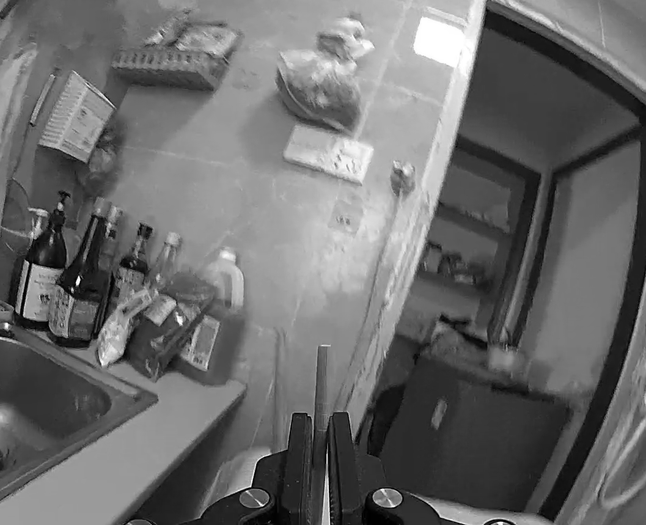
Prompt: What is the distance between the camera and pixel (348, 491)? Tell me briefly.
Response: Approximately 76 millimeters.

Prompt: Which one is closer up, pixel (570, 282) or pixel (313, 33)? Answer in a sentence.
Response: Pixel (313, 33) is closest.

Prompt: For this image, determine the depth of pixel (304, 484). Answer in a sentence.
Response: That's 80 millimeters.

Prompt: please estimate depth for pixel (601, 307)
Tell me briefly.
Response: Estimated at 1141 millimeters.

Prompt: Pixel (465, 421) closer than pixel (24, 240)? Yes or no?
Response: no

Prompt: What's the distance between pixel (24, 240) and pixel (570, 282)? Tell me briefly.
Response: Just about 1914 millimeters.

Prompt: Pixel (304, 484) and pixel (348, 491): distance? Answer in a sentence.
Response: That's roughly 11 millimeters.

